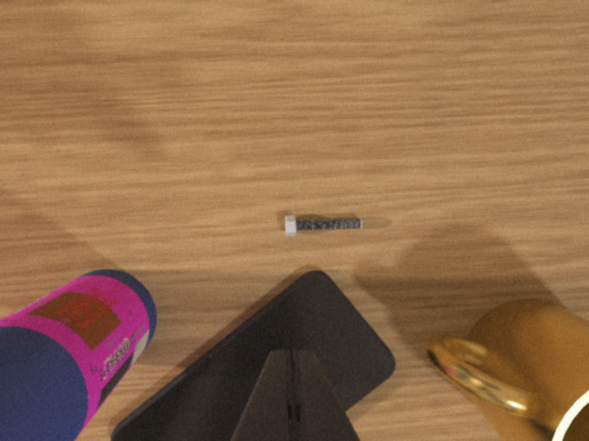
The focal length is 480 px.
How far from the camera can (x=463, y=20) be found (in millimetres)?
239

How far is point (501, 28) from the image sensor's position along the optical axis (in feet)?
0.787

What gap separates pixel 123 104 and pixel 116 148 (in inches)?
0.86

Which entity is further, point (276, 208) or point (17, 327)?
point (276, 208)

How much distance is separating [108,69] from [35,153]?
5.7 cm

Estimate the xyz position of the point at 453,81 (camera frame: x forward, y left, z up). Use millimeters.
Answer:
(243, -80, 70)

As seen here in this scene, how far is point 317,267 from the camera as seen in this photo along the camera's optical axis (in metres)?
0.252

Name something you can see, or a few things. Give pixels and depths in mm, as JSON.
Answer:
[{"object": "mug", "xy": [524, 360], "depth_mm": 206}, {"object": "bottle", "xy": [70, 354], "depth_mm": 164}, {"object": "phone", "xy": [244, 354], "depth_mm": 249}, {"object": "bolt", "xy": [320, 224], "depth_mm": 243}]

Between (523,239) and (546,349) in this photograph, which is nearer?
(546,349)

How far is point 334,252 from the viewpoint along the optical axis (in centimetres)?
25.2

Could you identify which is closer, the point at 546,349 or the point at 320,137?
the point at 546,349

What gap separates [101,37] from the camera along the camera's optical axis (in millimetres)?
237

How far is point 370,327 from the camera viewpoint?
250 mm

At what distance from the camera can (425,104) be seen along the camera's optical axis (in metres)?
0.244

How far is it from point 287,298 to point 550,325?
0.403 ft

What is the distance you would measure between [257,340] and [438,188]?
0.122 meters

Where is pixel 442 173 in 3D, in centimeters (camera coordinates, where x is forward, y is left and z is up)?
(24.8, -7.7, 2.4)

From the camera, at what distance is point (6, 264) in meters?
0.249
